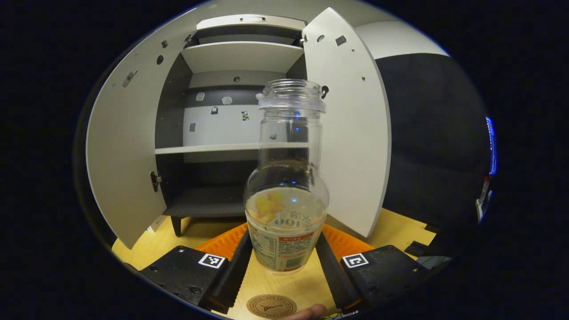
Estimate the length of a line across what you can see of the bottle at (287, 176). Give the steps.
Physical size ≈ 4.8 cm
Edge pixels: (249, 176), (319, 176)
Apparent size = 319 − 249 = 70 px
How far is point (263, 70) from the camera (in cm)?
57.6
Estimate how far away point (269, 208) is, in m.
0.083
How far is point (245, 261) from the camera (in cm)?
9.0
